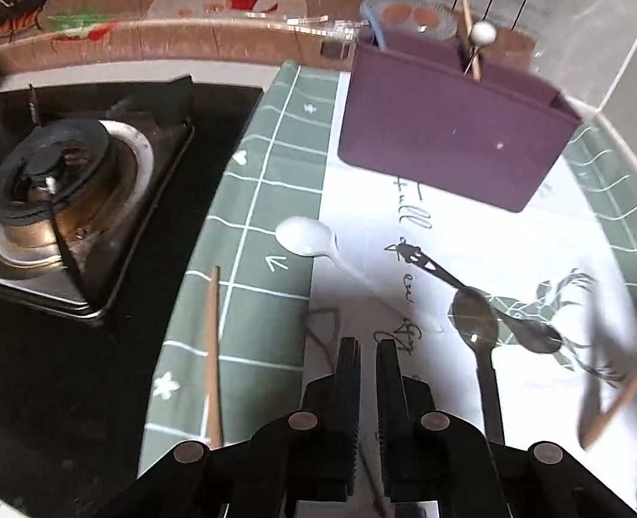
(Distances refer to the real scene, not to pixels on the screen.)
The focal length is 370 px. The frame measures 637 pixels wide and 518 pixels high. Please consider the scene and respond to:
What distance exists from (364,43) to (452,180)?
0.446 feet

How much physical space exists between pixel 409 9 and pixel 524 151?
238 mm

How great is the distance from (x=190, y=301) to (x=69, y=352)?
8.6cm

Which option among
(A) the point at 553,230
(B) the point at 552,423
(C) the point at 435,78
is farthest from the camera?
(A) the point at 553,230

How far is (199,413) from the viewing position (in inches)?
6.80

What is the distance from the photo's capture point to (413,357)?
21.0 centimetres

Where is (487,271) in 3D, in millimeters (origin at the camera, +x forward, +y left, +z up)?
(257, -127, -10)

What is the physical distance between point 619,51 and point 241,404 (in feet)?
1.941

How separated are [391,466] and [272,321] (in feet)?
0.505

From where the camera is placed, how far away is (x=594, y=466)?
0.164 metres

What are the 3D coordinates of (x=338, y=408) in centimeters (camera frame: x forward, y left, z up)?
(8.0, -0.4, -3.5)

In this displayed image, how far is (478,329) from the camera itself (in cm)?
22.6

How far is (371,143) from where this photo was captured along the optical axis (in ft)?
0.940

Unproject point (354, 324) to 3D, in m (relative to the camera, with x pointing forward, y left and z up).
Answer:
(0.220, -0.021, -0.040)

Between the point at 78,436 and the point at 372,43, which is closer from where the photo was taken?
the point at 78,436

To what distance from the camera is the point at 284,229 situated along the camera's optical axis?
0.256 m

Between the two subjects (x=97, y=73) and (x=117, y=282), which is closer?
(x=117, y=282)

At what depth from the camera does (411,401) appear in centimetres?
8.5

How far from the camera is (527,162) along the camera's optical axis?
259 mm

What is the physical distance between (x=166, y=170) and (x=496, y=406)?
0.289 metres

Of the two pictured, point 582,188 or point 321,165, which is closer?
point 321,165

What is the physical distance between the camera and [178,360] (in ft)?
0.609

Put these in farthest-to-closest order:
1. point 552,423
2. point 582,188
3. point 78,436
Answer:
point 582,188 > point 552,423 > point 78,436
